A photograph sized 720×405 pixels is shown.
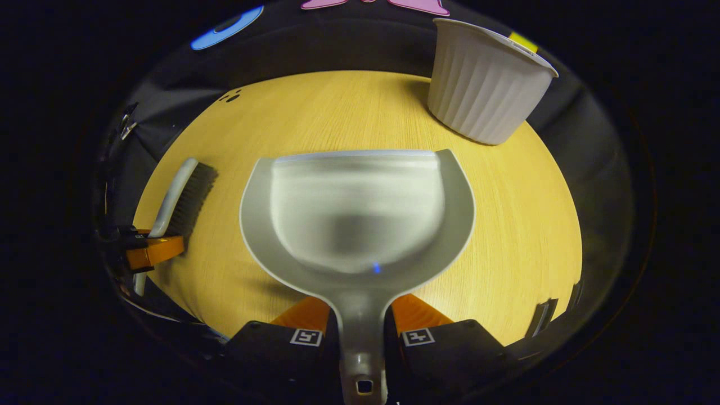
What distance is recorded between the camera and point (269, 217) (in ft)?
0.50

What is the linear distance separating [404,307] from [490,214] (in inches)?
6.34

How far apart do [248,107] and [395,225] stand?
0.42 meters

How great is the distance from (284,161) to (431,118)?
24.2cm

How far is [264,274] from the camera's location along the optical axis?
14.7 cm

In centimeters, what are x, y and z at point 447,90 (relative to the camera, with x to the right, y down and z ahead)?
(12.6, -19.2, 18.7)

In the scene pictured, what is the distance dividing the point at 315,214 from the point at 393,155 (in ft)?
0.31

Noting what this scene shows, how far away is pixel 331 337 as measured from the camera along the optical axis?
0.07 meters

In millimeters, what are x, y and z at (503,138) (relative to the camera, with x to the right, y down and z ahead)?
(233, -127, 205)

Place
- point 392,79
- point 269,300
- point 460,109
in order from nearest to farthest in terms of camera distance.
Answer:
1. point 269,300
2. point 460,109
3. point 392,79

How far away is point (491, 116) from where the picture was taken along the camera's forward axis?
6.72 inches

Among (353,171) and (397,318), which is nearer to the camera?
(397,318)

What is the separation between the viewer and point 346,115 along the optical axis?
25.3 cm

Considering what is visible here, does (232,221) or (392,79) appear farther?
(392,79)

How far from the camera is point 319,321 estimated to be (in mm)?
80

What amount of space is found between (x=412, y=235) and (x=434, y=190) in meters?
0.05

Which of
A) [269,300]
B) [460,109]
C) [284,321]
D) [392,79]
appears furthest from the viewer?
[392,79]

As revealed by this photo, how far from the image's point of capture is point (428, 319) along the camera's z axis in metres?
0.08

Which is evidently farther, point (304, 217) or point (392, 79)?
point (392, 79)

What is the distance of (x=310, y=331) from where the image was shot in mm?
64

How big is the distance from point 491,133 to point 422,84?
0.26 metres

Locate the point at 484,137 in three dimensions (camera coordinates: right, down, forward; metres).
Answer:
(0.192, -0.122, 0.211)

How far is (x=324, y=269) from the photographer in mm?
135
